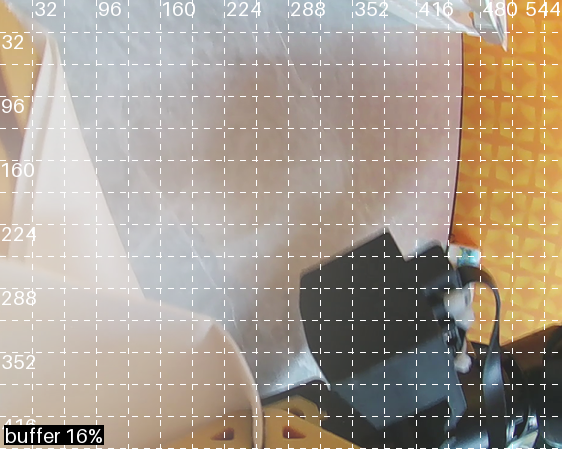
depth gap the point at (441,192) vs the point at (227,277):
334mm.
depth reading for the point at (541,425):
130mm.
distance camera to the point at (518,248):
621mm.
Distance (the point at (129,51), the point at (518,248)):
703mm.
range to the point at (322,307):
107mm.
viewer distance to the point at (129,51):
101mm.
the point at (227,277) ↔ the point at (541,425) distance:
156mm.
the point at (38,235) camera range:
79mm.
